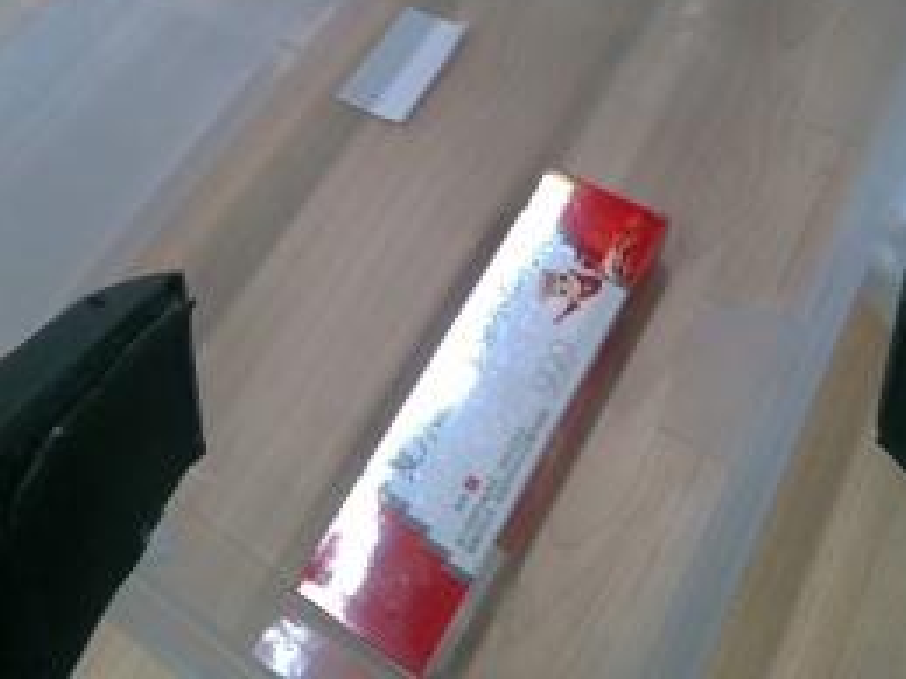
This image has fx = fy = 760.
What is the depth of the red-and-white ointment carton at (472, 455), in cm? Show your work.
Real span ≈ 14.1 cm
Edges: (362, 636), (628, 200)
Apparent span = √((628 - 362)² + (636 - 200)²) = 511 px
Depth = focal length × real span / apparent span = 760 × 14.1 / 511 = 21.0 cm
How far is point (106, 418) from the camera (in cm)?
7.3
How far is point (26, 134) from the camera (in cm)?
30.9
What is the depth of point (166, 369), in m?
0.085
